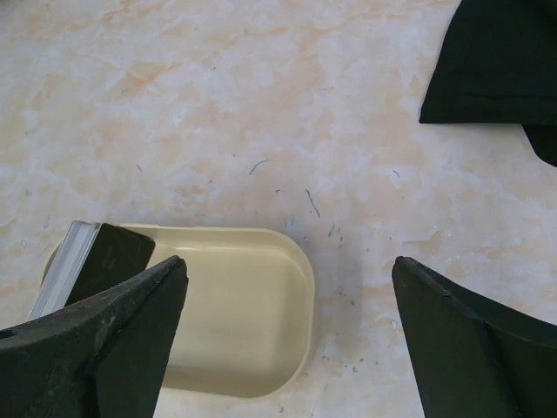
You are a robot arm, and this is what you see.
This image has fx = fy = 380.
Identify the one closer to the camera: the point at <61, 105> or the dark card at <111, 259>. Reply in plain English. When the point at <61, 105> and the dark card at <111, 259> are compared by distance to the camera, the closer is the dark card at <111, 259>.
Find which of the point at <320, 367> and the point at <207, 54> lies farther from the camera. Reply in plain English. Of the pair the point at <320, 367> and the point at <207, 54>, the one farther out is the point at <207, 54>.
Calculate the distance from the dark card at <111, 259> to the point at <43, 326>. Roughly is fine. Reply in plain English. The Euclidean distance from the dark card at <111, 259> to the point at <43, 326> measures 18 cm.
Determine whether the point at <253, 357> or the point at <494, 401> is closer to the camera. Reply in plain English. Out of the point at <253, 357> and the point at <494, 401>, closest to the camera is the point at <494, 401>.
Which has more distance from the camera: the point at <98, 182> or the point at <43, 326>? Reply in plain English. Of the point at <43, 326> and the point at <98, 182>, the one with the larger depth is the point at <98, 182>.
